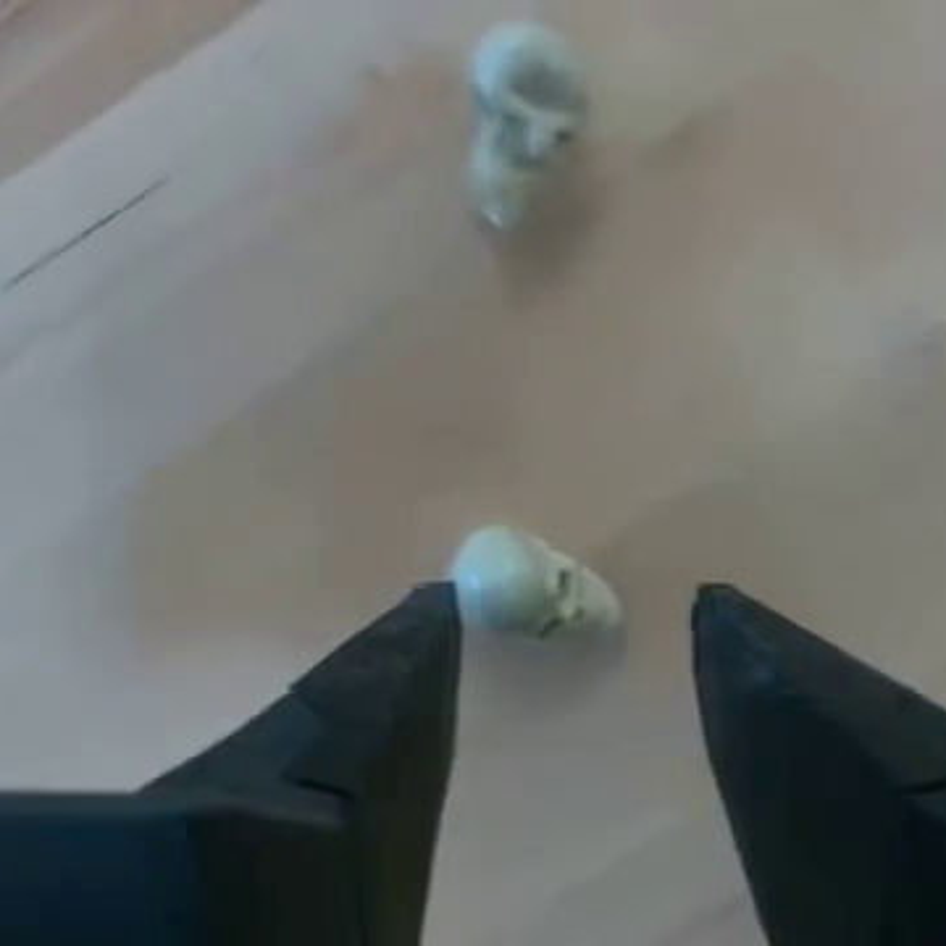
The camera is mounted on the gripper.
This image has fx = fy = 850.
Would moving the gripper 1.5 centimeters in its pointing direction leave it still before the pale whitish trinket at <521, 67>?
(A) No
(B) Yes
B
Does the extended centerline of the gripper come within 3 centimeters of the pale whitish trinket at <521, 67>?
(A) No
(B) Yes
A
